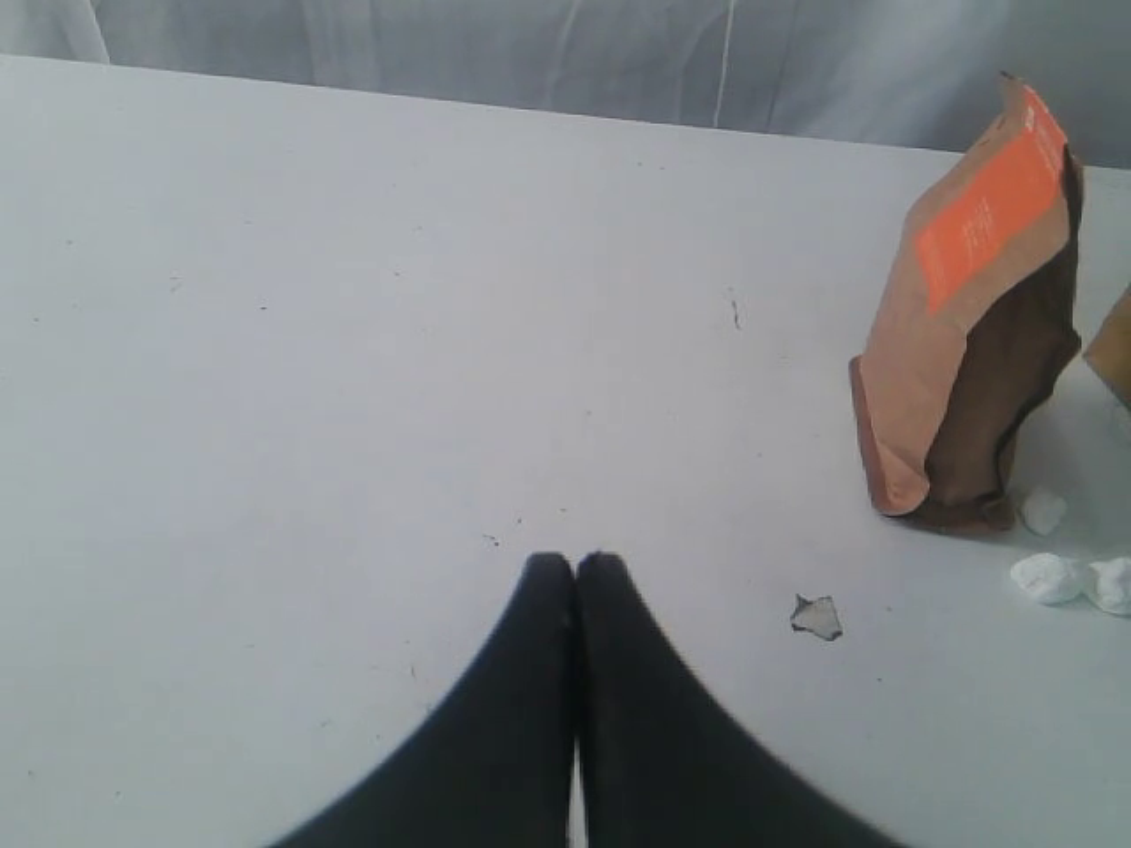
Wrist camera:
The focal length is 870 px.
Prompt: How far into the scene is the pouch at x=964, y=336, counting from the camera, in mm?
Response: 337 millimeters

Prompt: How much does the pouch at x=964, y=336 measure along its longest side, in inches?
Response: 7.0 inches

